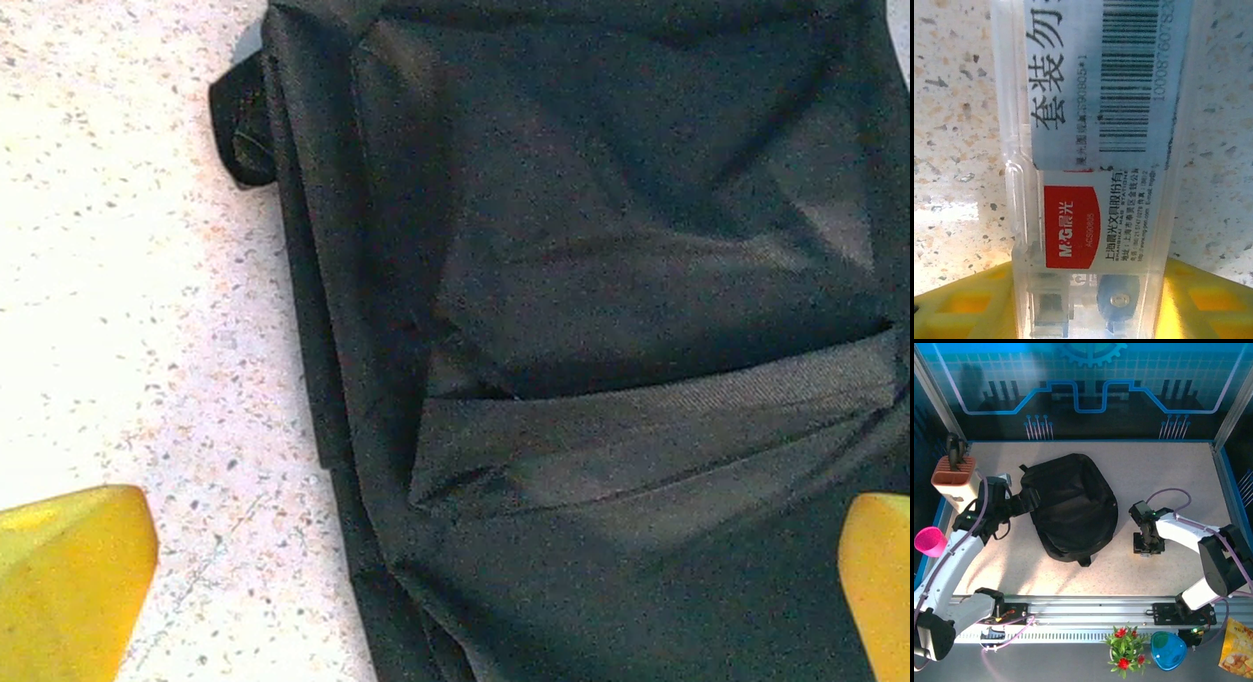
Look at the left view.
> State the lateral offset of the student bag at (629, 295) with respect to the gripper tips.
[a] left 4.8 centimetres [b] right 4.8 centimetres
b
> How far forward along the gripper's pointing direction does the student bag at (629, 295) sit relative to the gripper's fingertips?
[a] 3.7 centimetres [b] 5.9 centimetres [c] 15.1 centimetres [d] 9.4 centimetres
c
